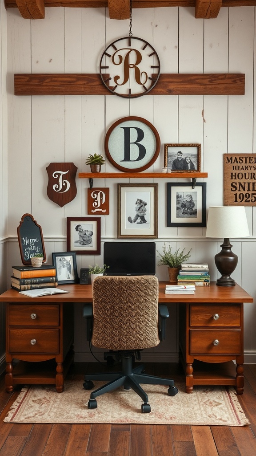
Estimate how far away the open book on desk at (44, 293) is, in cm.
283.2
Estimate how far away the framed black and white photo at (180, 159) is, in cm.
331.2
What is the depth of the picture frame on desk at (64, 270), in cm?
323.0
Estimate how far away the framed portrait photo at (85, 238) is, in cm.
335.5
